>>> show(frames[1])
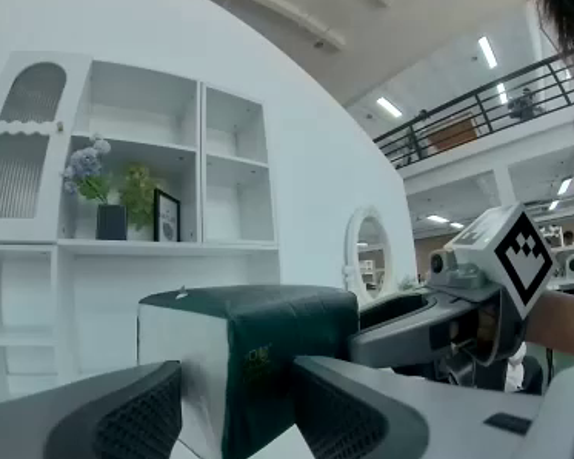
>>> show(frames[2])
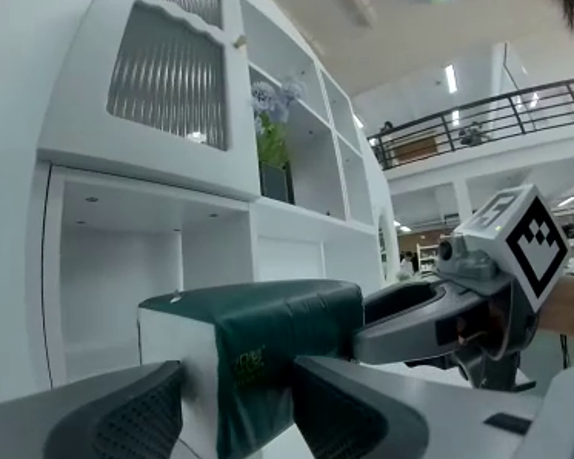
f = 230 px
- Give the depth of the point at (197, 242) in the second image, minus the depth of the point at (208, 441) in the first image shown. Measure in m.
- 0.369 m
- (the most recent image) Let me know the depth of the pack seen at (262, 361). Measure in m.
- 0.082 m
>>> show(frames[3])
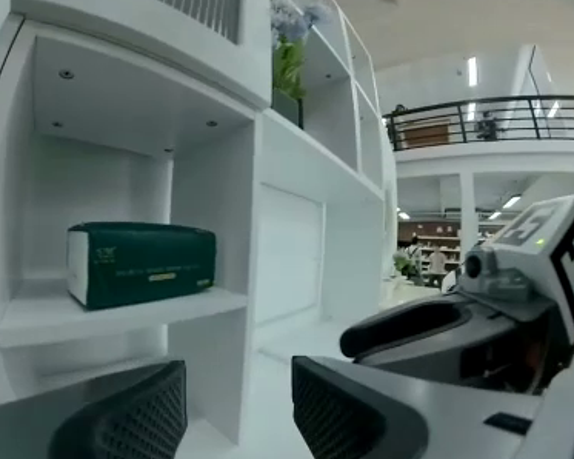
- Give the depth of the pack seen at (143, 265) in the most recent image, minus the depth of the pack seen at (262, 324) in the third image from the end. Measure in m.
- 0.106 m
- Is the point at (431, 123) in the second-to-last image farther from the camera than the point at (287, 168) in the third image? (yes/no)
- yes
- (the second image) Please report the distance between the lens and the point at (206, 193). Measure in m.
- 0.305 m
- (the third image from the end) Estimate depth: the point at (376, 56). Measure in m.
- 4.240 m
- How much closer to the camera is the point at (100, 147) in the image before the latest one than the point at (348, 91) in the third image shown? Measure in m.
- 0.471 m
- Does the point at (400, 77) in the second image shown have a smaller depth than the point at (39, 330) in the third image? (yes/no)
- no
